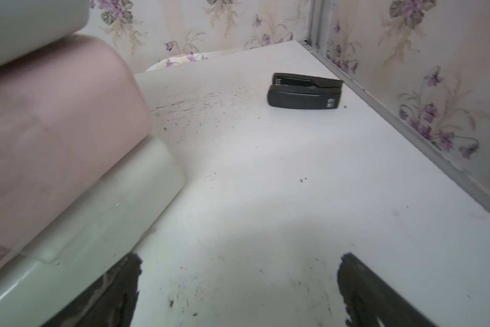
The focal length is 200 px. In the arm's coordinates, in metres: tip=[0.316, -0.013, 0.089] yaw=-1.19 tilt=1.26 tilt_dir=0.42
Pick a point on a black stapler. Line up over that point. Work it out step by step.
Black stapler: at (304, 91)
Going straight down, the gripper lands at: (249, 305)
Gap right in the image ≈ 0.090 m
Gap up in the image ≈ 0.224 m
Image right, in the arm's axes = (cos(yaw), sin(yaw)) = (cos(-1.19), sin(-1.19)) = (0.372, -0.928)
Image up, in the arm's axes = (-sin(yaw), cos(yaw)) = (0.928, 0.372)
Move = gap right × image right + gap up × image up = 0.090 × (0.372, -0.928) + 0.224 × (0.928, 0.372) = (0.241, 0.000) m
Goal = tip + move = (0.316, -0.013) + (0.241, 0.000) = (0.557, -0.013) m
Length of the move = √(0.241² + 0.000²) = 0.241 m
Lined up before the move (within 0.02 m)? 0.241 ≥ 0.02, so no
